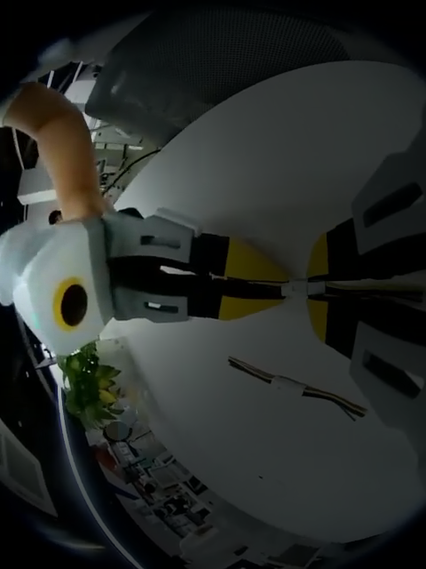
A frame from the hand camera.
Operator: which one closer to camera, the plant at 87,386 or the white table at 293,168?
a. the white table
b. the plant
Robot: a.
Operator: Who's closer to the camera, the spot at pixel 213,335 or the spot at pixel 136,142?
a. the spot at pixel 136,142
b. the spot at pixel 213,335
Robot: b.
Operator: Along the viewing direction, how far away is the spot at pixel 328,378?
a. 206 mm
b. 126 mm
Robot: b.
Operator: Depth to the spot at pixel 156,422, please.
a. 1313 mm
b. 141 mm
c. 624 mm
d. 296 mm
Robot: c.
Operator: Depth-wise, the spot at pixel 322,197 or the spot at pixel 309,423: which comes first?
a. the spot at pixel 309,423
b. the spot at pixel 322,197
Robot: b.
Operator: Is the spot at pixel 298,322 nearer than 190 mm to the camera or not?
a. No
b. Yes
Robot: b.
